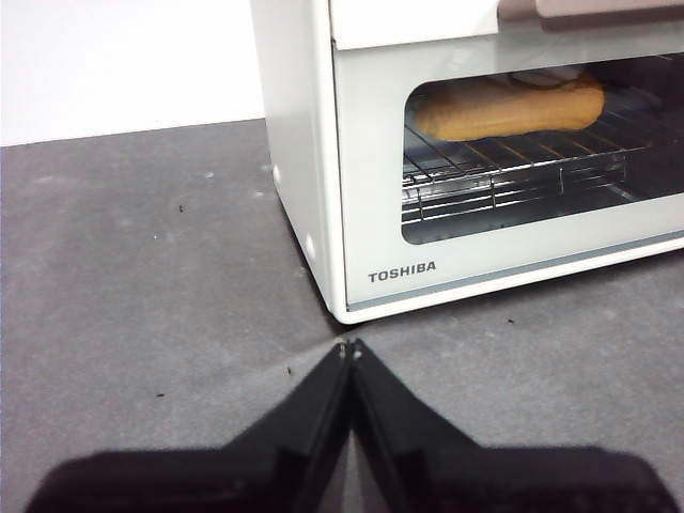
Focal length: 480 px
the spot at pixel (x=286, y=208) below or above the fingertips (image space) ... above
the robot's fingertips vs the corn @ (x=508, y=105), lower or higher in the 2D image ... lower
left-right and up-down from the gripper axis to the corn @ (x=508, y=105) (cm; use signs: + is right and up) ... [10.7, 5.2]
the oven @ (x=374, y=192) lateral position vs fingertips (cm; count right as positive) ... 1.1
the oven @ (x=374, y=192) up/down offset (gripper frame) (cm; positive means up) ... 1.7
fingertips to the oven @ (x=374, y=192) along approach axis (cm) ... 13.1
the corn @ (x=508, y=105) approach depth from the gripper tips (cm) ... 24.4
